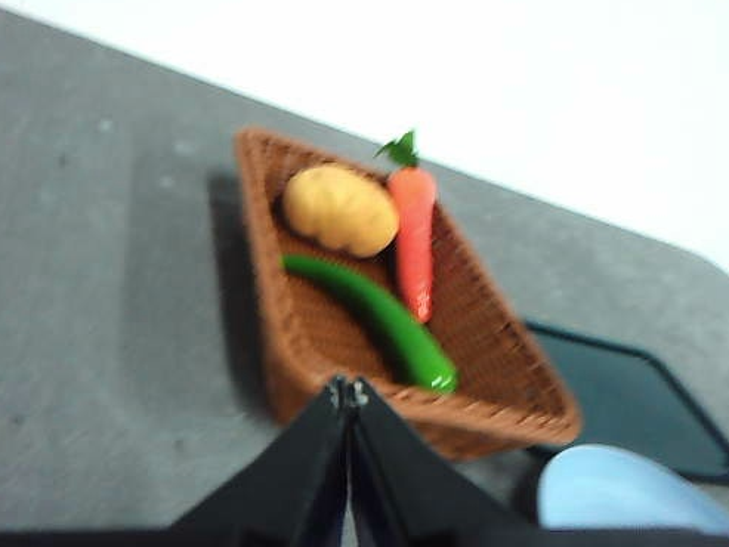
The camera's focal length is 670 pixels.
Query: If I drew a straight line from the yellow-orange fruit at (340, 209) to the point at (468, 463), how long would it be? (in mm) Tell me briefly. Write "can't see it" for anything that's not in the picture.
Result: Looks like 200mm.
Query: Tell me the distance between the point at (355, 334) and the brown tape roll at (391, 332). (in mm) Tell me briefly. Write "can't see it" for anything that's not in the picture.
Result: can't see it
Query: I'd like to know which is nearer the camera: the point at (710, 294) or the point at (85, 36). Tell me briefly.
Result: The point at (85, 36) is in front.
